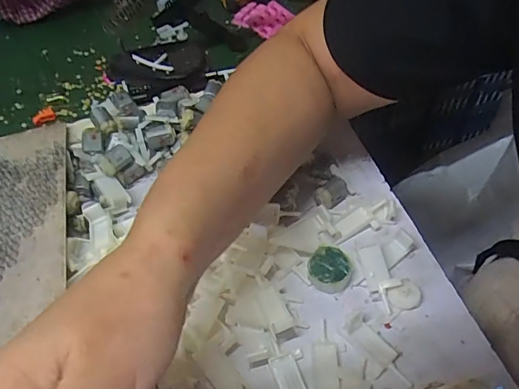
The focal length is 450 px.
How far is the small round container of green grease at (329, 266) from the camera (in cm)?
34.8
